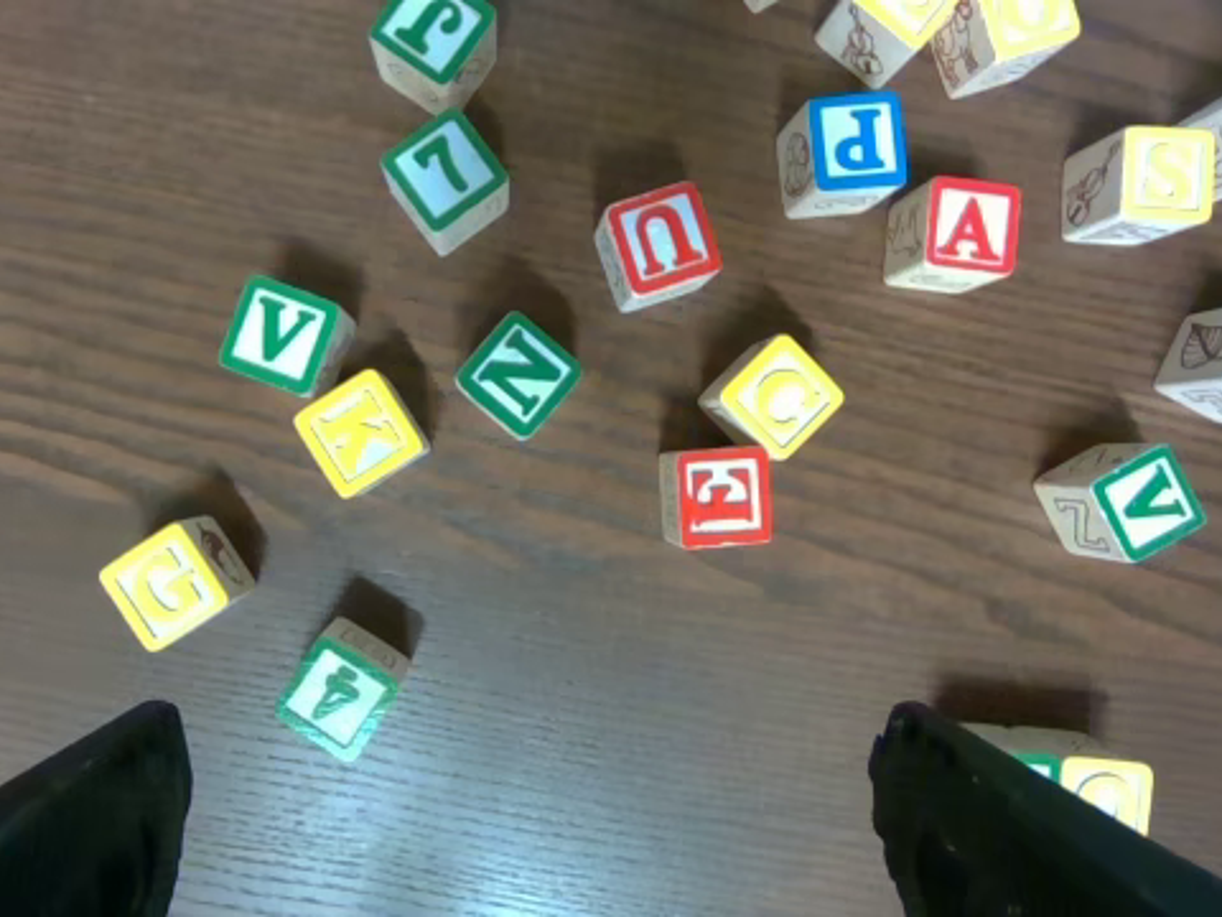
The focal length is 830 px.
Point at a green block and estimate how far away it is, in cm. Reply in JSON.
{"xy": [523, 370], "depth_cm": 25.6}
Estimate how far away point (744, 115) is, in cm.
28.9
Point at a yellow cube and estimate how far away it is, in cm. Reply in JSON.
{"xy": [770, 398], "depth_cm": 25.9}
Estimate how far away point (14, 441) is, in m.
0.280
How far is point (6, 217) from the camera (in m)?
0.280
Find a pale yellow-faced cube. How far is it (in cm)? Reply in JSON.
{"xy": [357, 429], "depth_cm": 25.4}
